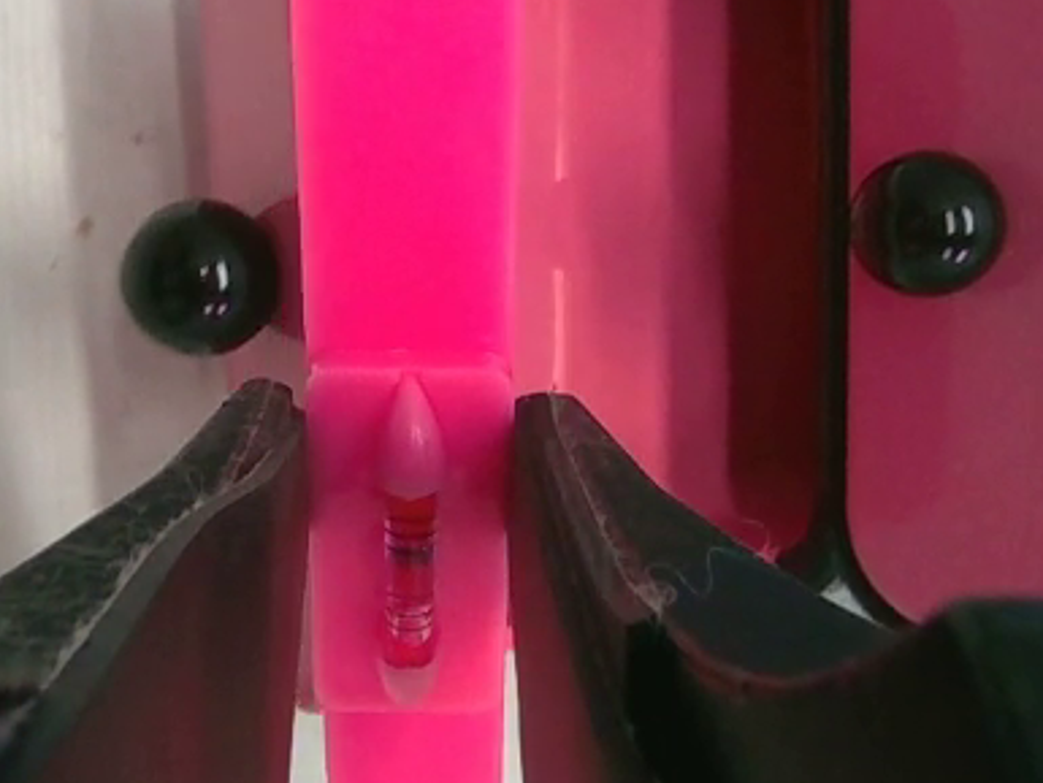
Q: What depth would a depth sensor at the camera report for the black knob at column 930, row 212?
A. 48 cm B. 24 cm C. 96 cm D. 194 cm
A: B.
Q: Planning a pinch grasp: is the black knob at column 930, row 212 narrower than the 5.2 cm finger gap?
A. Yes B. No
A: A.
